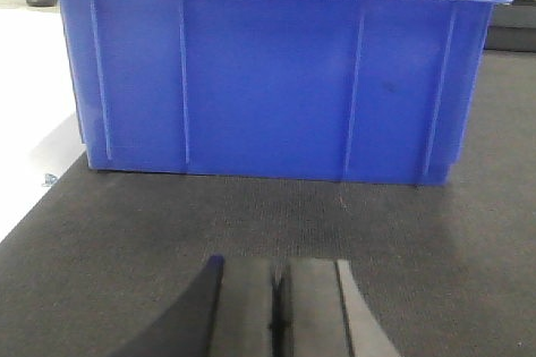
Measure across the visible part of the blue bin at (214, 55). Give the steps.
Actual span ≈ 31.9 cm
Edges: (66, 49), (477, 68)
Span in pixels = sqrt((477 - 66)^2 + (68 - 49)^2) = 411 px
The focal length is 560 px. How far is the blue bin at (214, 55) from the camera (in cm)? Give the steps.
Distance from the camera = focal length * actual span / span in pixels = 560 * 31.9 / 411 = 43.5 cm
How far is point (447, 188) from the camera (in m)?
0.484
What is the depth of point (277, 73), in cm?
43.7
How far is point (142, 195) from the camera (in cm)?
44.7
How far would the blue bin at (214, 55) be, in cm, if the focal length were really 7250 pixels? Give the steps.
Distance from the camera = focal length * actual span / span in pixels = 7250 * 31.9 / 411 = 562.7 cm
